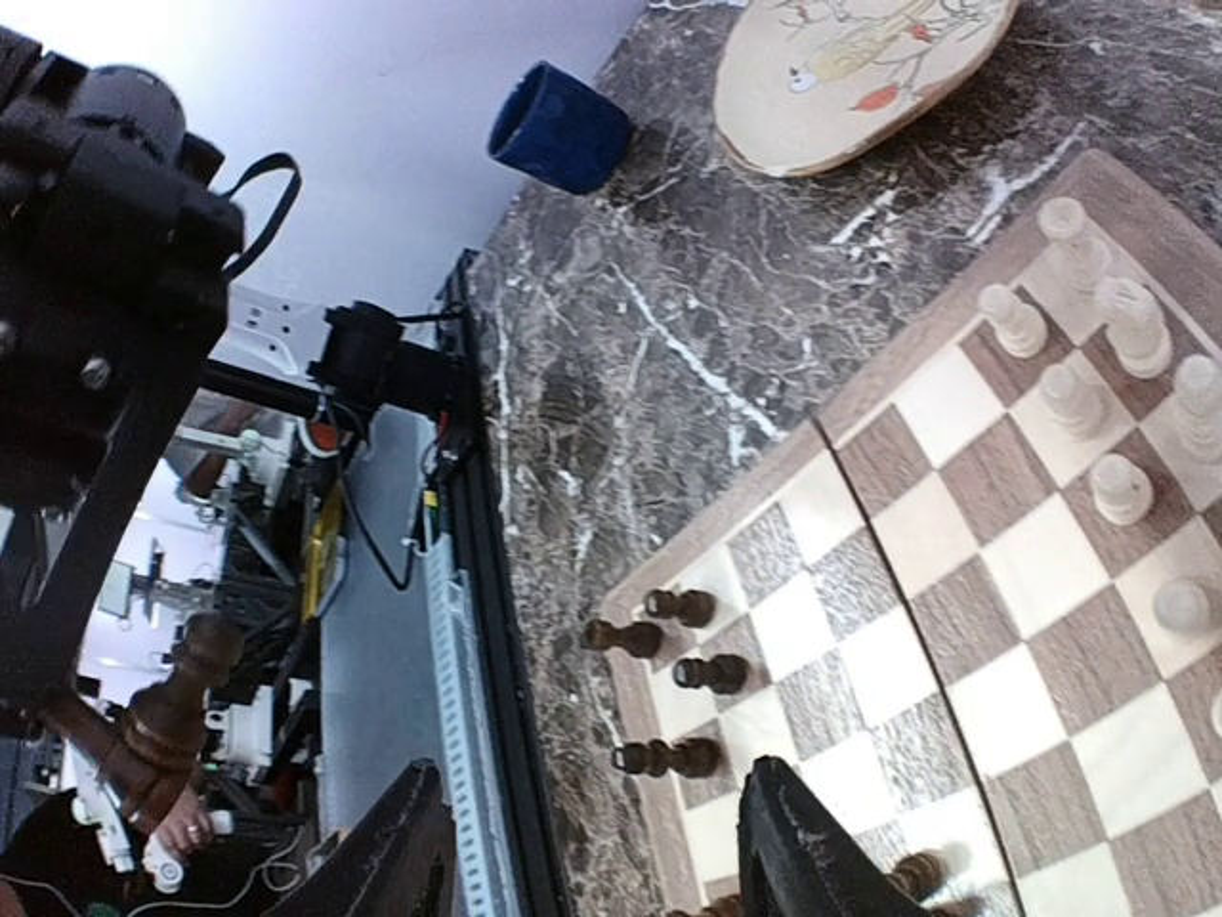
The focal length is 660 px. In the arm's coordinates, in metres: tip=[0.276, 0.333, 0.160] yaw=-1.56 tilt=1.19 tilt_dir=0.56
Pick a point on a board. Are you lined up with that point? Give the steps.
Board: pixel (974, 686)
Where the gripper would land if it went straight down: (935, 752)
Gap right in the picture ≈ 0.015 m
Gap up in the picture ≈ 0.018 m
Picture right, in the arm's axes = (cos(yaw), sin(yaw)) = (cos(-1.56), sin(-1.56)) = (0.011, -1.000)
Picture up, in the arm's axes = (-sin(yaw), cos(yaw)) = (1.000, 0.011)
Move = gap right × picture right + gap up × picture up = 0.015 × (0.011, -1.000) + 0.018 × (1.000, 0.011) = (0.018, -0.015) m
Goal = tip + move = (0.276, 0.333) + (0.018, -0.015) = (0.294, 0.318) m
Distance to move = √(0.018² + (-0.015)²) = 0.023 m
Lined up (within 0.02 m)? 0.023 ≥ 0.02, so no
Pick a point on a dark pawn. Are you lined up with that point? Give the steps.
Dark pawn: pixel (722, 673)
Where the gripper would land if it went straight down: (935, 752)
Gap right in the picture ≈ -0.077 m
Gap up in the picture ≈ 0.037 m
Picture right, in the arm's axes = (cos(yaw), sin(yaw)) = (cos(-1.56), sin(-1.56)) = (0.011, -1.000)
Picture up, in the arm's axes = (-sin(yaw), cos(yaw)) = (1.000, 0.011)
Move = gap right × picture right + gap up × picture up = -0.077 × (0.011, -1.000) + 0.037 × (1.000, 0.011) = (0.036, 0.077) m
Goal = tip + move = (0.276, 0.333) + (0.036, 0.077) = (0.312, 0.410) m
Distance to move = √(0.036² + 0.077²) = 0.085 m
Lined up (within 0.02 m)? 0.085 ≥ 0.02, so no
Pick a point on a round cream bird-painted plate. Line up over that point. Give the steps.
Round cream bird-painted plate: pixel (821, 77)
Where the gripper would land if it went straight down: (935, 752)
Gap right in the picture ≈ 0.022 m (measured in the arm's xy plane; from this camera angle, the point appears left of the landing spot)
Gap up in the picture ≈ 0.316 m
Picture right, in the arm's axes = (cos(yaw), sin(yaw)) = (cos(-1.56), sin(-1.56)) = (0.011, -1.000)
Picture up, in the arm's axes = (-sin(yaw), cos(yaw)) = (1.000, 0.011)
Move = gap right × picture right + gap up × picture up = 0.022 × (0.011, -1.000) + 0.316 × (1.000, 0.011) = (0.316, -0.019) m
Goal = tip + move = (0.276, 0.333) + (0.316, -0.019) = (0.592, 0.314) m
Distance to move = √(0.316² + (-0.019)²) = 0.317 m
Lined up before the move (within 0.02 m)? 0.317 ≥ 0.02, so no
